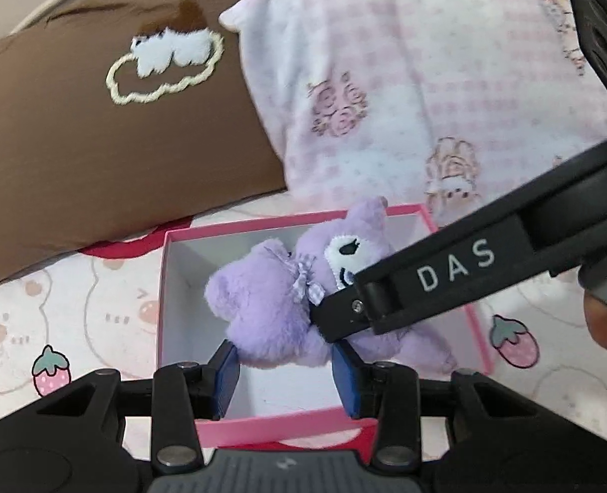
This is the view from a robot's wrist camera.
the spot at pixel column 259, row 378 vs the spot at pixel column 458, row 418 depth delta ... 312 millimetres.
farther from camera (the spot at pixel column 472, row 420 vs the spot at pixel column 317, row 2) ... The spot at pixel column 317, row 2.
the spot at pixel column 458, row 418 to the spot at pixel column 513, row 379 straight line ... 389 millimetres.
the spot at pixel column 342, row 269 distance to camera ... 170 millimetres.
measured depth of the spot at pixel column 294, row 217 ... 392 millimetres.
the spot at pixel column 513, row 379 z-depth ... 377 millimetres.
